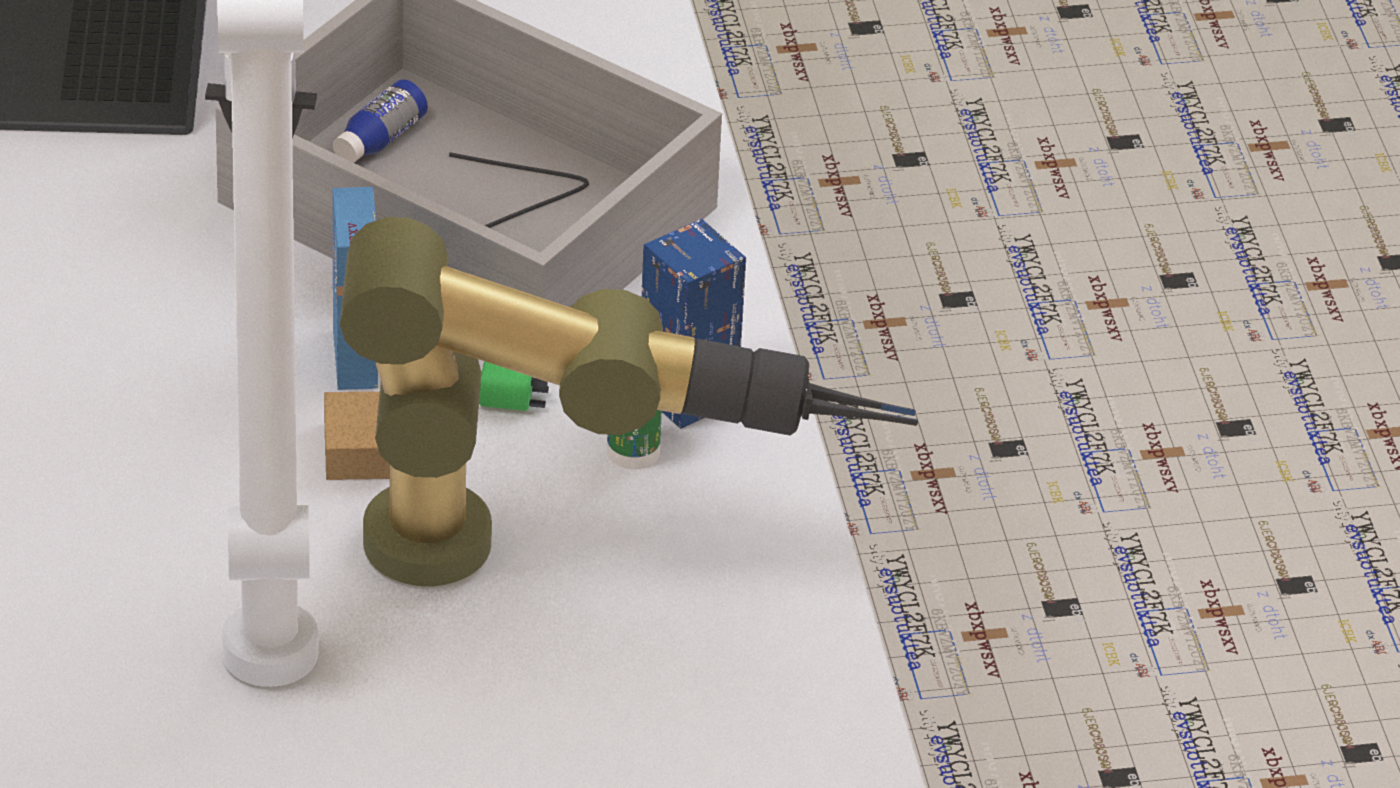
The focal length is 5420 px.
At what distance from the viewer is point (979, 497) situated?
6262mm

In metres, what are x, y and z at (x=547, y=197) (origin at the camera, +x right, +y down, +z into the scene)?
(-0.153, -0.197, 5.437)

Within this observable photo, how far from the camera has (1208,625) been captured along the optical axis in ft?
20.056

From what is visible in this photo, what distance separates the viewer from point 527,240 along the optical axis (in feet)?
17.663

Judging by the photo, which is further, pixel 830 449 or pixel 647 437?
pixel 830 449

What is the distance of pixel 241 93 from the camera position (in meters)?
4.602

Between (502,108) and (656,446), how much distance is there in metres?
0.549

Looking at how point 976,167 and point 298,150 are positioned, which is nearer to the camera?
point 298,150

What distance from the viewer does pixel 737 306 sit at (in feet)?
16.826

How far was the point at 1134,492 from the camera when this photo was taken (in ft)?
20.603

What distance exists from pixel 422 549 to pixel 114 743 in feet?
1.157

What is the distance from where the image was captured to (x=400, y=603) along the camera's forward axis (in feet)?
16.340

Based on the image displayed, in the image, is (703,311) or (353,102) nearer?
(703,311)

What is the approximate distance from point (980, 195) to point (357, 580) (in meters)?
1.859

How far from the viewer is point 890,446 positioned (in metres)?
6.324

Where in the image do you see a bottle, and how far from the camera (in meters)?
(381,121), 5.455 meters

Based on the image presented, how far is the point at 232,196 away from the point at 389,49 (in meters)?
0.265

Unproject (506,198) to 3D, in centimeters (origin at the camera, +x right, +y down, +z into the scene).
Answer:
(-19.4, -19.6, 543.3)
